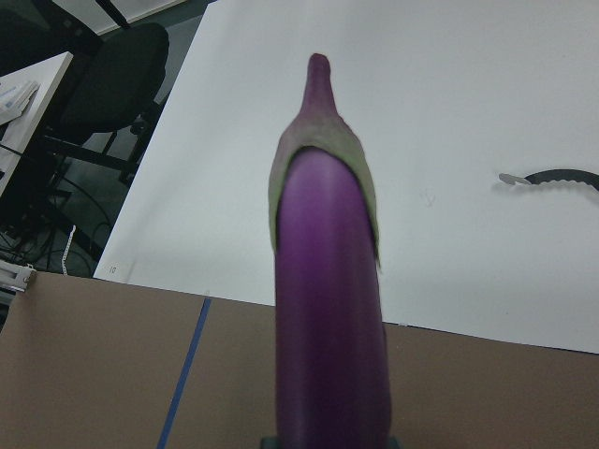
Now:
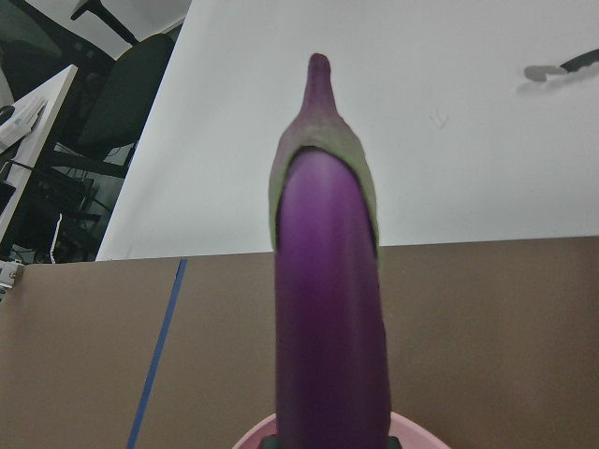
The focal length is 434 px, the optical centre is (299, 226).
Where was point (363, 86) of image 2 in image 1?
[365, 152]
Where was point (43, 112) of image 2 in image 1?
[35, 97]
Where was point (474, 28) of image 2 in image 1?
[463, 123]
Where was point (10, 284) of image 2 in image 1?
[23, 288]
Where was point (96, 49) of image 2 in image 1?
[84, 27]
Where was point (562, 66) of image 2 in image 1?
[527, 178]
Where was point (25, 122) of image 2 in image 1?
[16, 105]
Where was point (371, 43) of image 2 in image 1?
[374, 113]
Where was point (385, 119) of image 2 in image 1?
[382, 188]
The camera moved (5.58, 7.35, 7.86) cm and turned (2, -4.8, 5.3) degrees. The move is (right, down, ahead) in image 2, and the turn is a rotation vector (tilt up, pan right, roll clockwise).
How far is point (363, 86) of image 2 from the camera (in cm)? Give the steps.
Same point in image 1: (365, 152)
Lens distortion: small
Corrected for the turn = (365, 152) rotated by (-2, 4.8, -5.3) degrees = (396, 159)
Parallax in y = 159 - 86 = 73 px
Pixels from centre = 159 - 226 = -67 px
Depth = (focal length × move down - pixels from centre × move ahead) / parallax = (434 × 7.35 - (-67) × 7.86) / 73 = (3189.9 - (-526.62)) / 73 = 3716.52 / 73 = 50.9 cm
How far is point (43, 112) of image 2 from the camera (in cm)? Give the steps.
Same point in image 1: (35, 97)
Lens distortion: small
Corrected for the turn = (35, 97) rotated by (-2, 4.8, -5.3) degrees = (75, 141)
Parallax in x = 75 - 43 = 32 px
Pixels from centre = 75 - 299 = -224 px
Depth = (focal length × move right - pixels from centre × move ahead) / parallax = (434 × 5.58 - (-224) × 7.86) / 32 = (2421.72 - (-1760.64)) / 32 = 4182.36 / 32 = 130.7 cm
